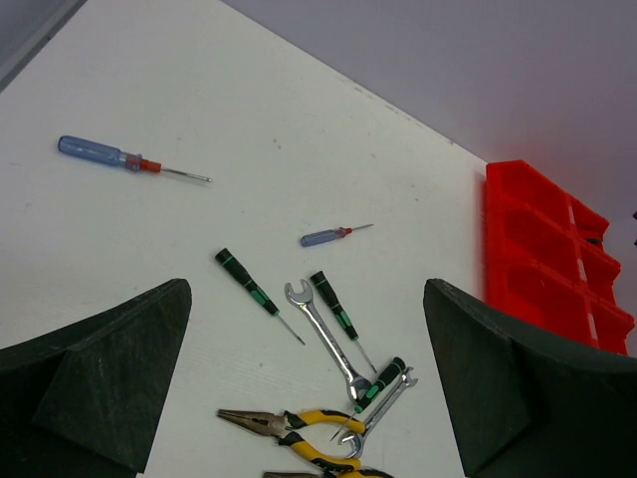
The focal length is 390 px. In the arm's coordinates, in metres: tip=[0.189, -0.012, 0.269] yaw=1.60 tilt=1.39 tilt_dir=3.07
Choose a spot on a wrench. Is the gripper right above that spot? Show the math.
Wrench: pixel (359, 383)
Where the gripper would land: (179, 383)
Error right in the image ≈ 0.208 m
Error up in the image ≈ 0.013 m
Image right, in the arm's axes = (cos(yaw), sin(yaw)) = (cos(1.60), sin(1.60)) = (-0.029, 1.000)
Image up, in the arm's axes = (-sin(yaw), cos(yaw)) = (-1.000, -0.029)
Move = error right · image right + error up · image up = 0.208 · (-0.029, 1.000) + 0.013 · (-1.000, -0.029) = (-0.019, 0.208) m
Target = tip + move = (0.189, -0.012) + (-0.019, 0.208) = (0.170, 0.196) m
Distance to move = √((-0.019)² + 0.208²) = 0.209 m
Lined up (within 0.02 m)? 0.209 ≥ 0.02, so no
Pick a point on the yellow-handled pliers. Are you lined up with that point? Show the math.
Yellow-handled pliers: pixel (264, 423)
Where the gripper would land: (179, 383)
Error right in the image ≈ 0.088 m
Error up in the image ≈ -0.034 m
Image right, in the arm's axes = (cos(yaw), sin(yaw)) = (cos(1.60), sin(1.60)) = (-0.029, 1.000)
Image up, in the arm's axes = (-sin(yaw), cos(yaw)) = (-1.000, -0.029)
Move = error right · image right + error up · image up = 0.088 · (-0.029, 1.000) + (-0.034) · (-1.000, -0.029) = (0.031, 0.089) m
Target = tip + move = (0.189, -0.012) + (0.031, 0.089) = (0.220, 0.077) m
Distance to move = √(0.031² + 0.089²) = 0.094 m
Lined up (within 0.02 m)? 0.094 ≥ 0.02, so no
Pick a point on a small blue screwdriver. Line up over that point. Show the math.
Small blue screwdriver: pixel (317, 238)
Where the gripper would land: (179, 383)
Error right in the image ≈ 0.148 m
Error up in the image ≈ 0.194 m
Image right, in the arm's axes = (cos(yaw), sin(yaw)) = (cos(1.60), sin(1.60)) = (-0.029, 1.000)
Image up, in the arm's axes = (-sin(yaw), cos(yaw)) = (-1.000, -0.029)
Move = error right · image right + error up · image up = 0.148 · (-0.029, 1.000) + 0.194 · (-1.000, -0.029) = (-0.198, 0.142) m
Target = tip + move = (0.189, -0.012) + (-0.198, 0.142) = (-0.009, 0.130) m
Distance to move = √((-0.198)² + 0.142²) = 0.244 m
Already lined up (within 0.02 m)? 0.244 ≥ 0.02, so no
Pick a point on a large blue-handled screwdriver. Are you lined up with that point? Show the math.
Large blue-handled screwdriver: pixel (76, 146)
Where the gripper would land: (179, 383)
Error right in the image ≈ -0.146 m
Error up in the image ≈ 0.230 m
Image right, in the arm's axes = (cos(yaw), sin(yaw)) = (cos(1.60), sin(1.60)) = (-0.029, 1.000)
Image up, in the arm's axes = (-sin(yaw), cos(yaw)) = (-1.000, -0.029)
Move = error right · image right + error up · image up = -0.146 · (-0.029, 1.000) + 0.230 · (-1.000, -0.029) = (-0.226, -0.153) m
Target = tip + move = (0.189, -0.012) + (-0.226, -0.153) = (-0.037, -0.165) m
Distance to move = √((-0.226)² + (-0.153)²) = 0.273 m
Lined up (within 0.02 m)? 0.273 ≥ 0.02, so no
